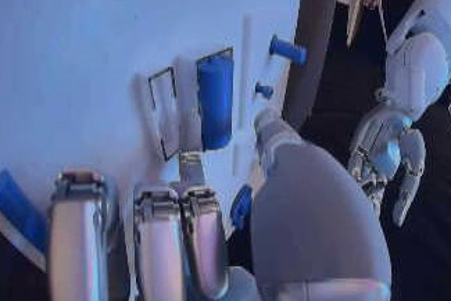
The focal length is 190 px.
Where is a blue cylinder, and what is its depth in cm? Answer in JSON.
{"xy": [217, 100], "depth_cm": 13.6}
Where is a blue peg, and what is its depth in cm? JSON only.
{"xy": [287, 50], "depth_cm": 20.1}
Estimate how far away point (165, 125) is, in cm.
12.8
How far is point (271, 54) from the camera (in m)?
0.23
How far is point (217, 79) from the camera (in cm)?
12.7
